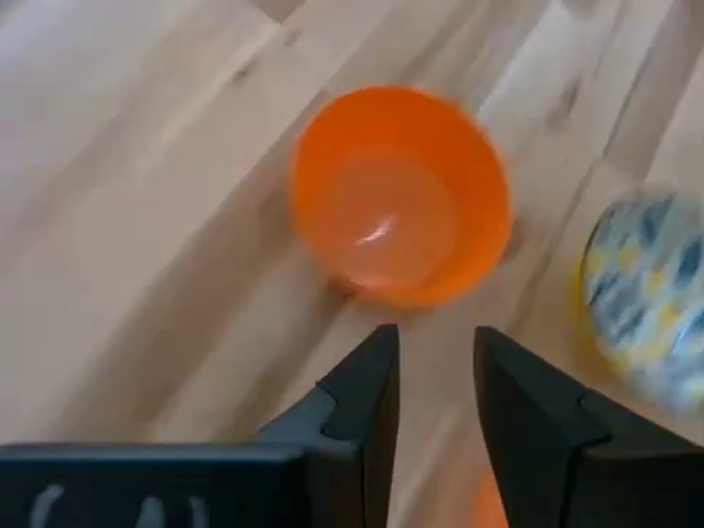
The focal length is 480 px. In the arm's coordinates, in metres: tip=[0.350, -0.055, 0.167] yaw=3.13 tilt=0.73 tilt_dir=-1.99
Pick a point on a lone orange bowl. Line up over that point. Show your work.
Lone orange bowl: at (398, 213)
Where the gripper would land: (321, 392)
Error right in the image ≈ 0.039 m
Error up in the image ≈ 0.104 m
Image right, in the arm's axes = (cos(yaw), sin(yaw)) = (cos(3.13), sin(3.13)) = (-1.000, 0.012)
Image up, in the arm's axes = (-sin(yaw), cos(yaw)) = (-0.012, -1.000)
Move = error right × image right + error up × image up = 0.039 × (-1.000, 0.012) + 0.104 × (-0.012, -1.000) = (-0.040, -0.104) m
New position = tip + move = (0.350, -0.055) + (-0.040, -0.104) = (0.310, -0.159) m
Distance to move = √((-0.040)² + (-0.104)²) = 0.111 m
Lined up to begin with (within 0.02 m)? 0.111 ≥ 0.02, so no
